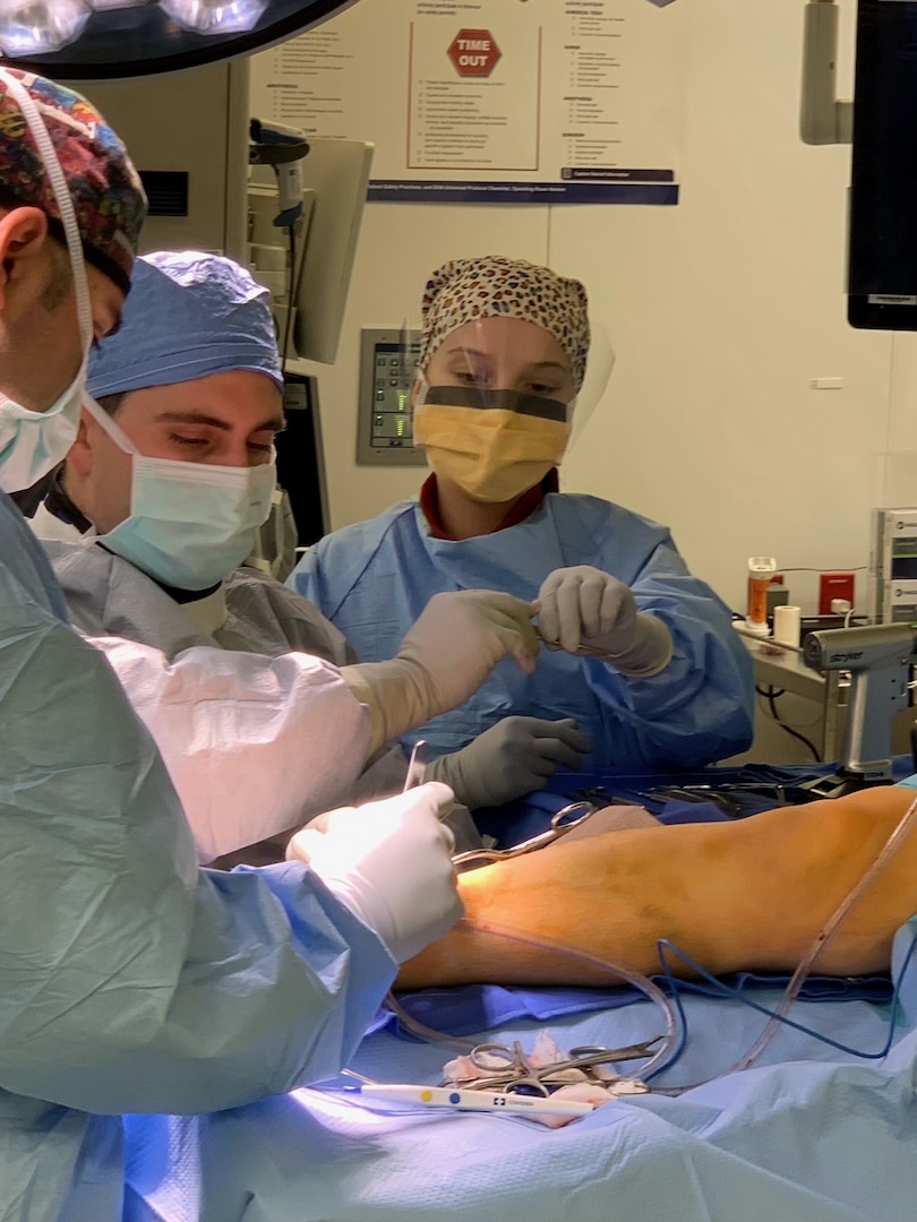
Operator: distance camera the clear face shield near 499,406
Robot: roughly 2.364 meters
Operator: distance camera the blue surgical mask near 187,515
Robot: roughly 1.915 meters
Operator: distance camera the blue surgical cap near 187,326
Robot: roughly 1.922 meters
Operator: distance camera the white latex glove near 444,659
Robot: roughly 1.918 meters
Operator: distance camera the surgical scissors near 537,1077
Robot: roughly 1.503 meters
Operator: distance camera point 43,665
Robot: roughly 1.310 meters
